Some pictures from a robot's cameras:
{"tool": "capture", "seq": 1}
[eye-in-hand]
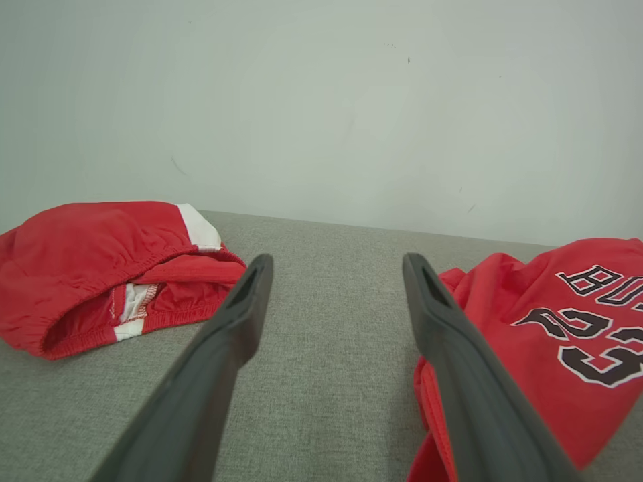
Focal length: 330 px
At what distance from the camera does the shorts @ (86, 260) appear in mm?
About 256 mm.
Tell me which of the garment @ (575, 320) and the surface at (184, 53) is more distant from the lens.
I'd go with the surface at (184, 53).
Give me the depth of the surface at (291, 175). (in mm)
Looks like 588 mm.
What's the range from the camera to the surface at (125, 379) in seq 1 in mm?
I'd estimate 209 mm.
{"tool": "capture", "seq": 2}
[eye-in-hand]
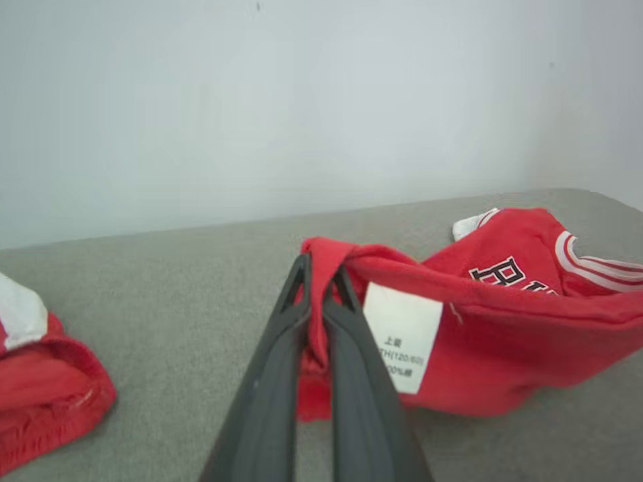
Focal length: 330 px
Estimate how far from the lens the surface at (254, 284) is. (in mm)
It's about 294 mm away.
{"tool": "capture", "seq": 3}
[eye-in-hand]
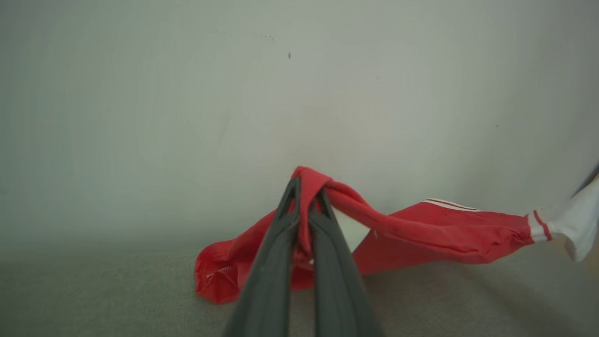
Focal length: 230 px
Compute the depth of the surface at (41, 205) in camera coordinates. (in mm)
The surface at (41, 205) sits about 290 mm away.
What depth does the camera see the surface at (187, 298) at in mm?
Roughly 211 mm from the viewpoint.
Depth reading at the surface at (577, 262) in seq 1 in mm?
Looks like 316 mm.
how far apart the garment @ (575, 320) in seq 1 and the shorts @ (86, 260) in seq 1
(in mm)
Roughly 386 mm.
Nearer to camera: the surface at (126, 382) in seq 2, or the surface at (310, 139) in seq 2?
Going with the surface at (126, 382) in seq 2.
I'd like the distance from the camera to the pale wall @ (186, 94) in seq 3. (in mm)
Its depth is about 300 mm.
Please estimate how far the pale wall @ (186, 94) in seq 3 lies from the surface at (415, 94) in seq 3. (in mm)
I'd say 408 mm.
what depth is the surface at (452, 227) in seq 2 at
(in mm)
Somewhere near 421 mm.
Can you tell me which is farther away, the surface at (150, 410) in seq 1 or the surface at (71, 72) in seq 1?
I'd go with the surface at (71, 72) in seq 1.
